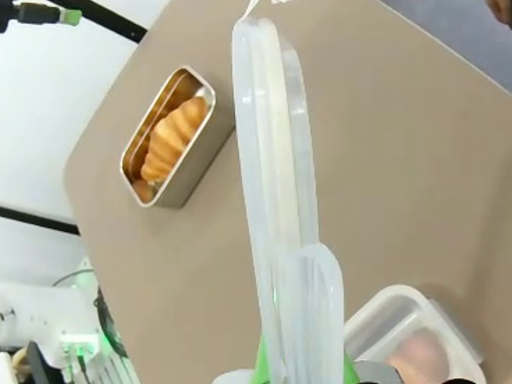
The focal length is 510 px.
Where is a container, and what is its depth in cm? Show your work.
Location: (184, 84)
Opposite edges: (136, 201), (211, 86)
Size in the image = √((211 - 136)² + (201 - 86)²) = 137 px
Actual size ≈ 19.3 cm
Depth = focal length × actual size / size in the image = 510 × 19.3 / 137 = 71.8 cm
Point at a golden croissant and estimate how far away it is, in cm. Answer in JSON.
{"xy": [174, 130], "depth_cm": 66.9}
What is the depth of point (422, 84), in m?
0.509
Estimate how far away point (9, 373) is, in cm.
107.0
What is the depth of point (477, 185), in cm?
45.8
